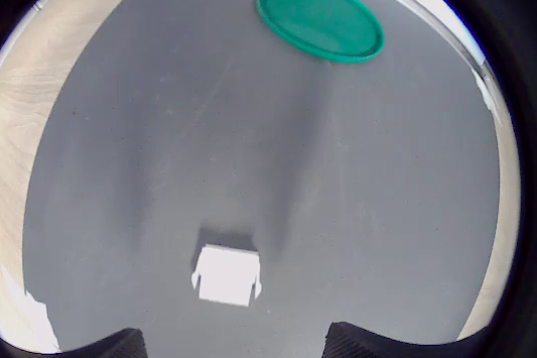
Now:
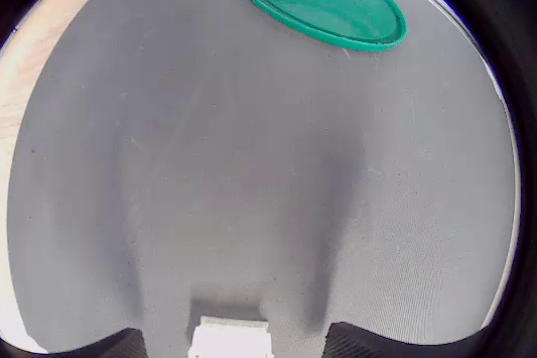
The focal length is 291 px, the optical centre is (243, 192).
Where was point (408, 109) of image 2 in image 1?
[374, 106]
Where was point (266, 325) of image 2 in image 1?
[256, 254]
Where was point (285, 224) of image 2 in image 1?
[274, 175]
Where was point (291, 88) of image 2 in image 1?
[285, 85]
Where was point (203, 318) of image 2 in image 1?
[206, 244]
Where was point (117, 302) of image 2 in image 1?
[137, 234]
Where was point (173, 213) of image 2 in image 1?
[195, 162]
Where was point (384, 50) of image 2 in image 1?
[360, 63]
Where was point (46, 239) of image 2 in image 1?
[77, 184]
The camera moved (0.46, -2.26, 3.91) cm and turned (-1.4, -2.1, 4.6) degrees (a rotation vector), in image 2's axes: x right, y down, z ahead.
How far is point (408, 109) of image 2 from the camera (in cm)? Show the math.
Same point in image 1: (374, 106)
Lens distortion: too large to triangulate
Depth by eye ≈ 9.3 cm
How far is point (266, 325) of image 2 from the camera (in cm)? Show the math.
Same point in image 1: (256, 254)
Lens distortion: too large to triangulate
Depth by eye ≈ 8.9 cm
